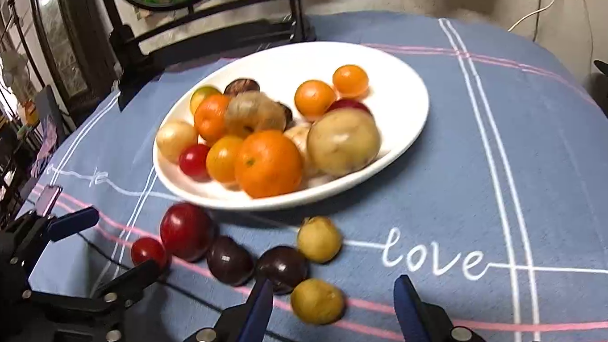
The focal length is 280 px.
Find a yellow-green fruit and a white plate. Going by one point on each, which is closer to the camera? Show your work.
Yellow-green fruit: pixel (317, 302), depth ≈ 13.3 cm
White plate: pixel (397, 99), depth ≈ 23.1 cm
Depths: 13.3 < 23.1
Closer to the camera: yellow-green fruit
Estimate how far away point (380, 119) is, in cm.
22.9
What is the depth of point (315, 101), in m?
0.215
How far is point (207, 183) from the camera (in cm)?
20.4
